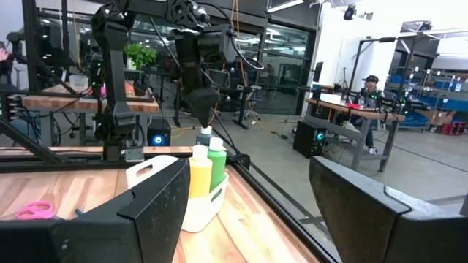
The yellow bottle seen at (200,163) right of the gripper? nope
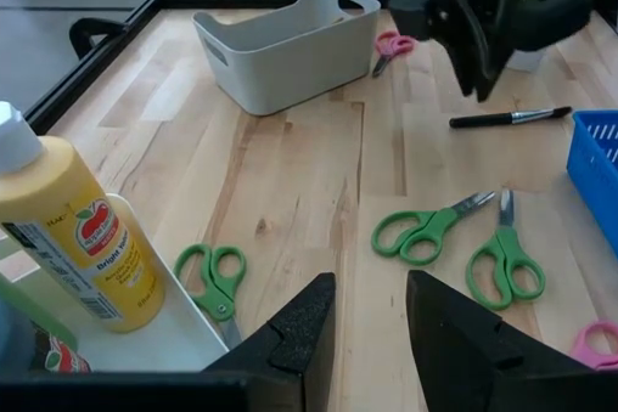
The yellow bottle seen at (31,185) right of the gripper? nope
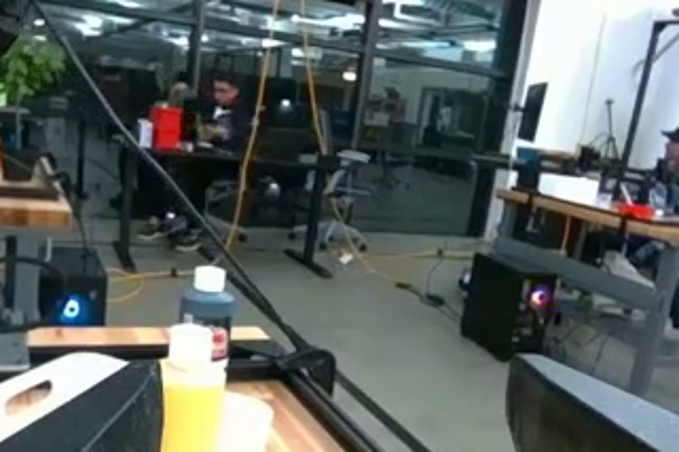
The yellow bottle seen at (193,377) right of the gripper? nope
